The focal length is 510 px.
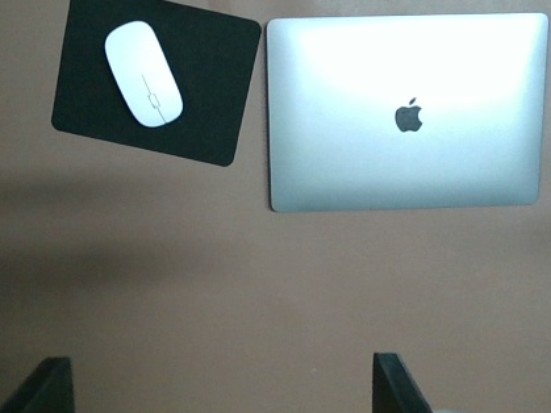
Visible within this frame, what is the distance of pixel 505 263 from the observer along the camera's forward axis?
60.5 cm

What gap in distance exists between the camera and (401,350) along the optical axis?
625mm

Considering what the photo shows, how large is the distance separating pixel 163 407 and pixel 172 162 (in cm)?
30.2

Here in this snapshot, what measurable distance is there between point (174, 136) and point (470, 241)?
35.8 cm

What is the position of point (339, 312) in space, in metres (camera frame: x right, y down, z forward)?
(0.075, 0.124, 0.611)

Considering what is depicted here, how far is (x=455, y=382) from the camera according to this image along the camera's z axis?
63.8cm

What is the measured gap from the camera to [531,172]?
1.893 ft

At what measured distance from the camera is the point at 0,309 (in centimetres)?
59.5

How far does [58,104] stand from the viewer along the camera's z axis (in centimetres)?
54.4

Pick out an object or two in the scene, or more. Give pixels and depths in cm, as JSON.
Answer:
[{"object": "table", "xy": [222, 405], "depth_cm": 63.3}]

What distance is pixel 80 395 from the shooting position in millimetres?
623

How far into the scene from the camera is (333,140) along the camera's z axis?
559mm

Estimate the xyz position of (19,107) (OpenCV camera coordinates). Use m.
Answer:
(-0.282, -0.109, 0.543)

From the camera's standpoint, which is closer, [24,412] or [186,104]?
[24,412]

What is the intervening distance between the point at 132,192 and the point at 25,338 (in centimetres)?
22.2

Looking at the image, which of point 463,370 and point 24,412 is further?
point 463,370

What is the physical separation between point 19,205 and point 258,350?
324 millimetres

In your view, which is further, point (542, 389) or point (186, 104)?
point (542, 389)
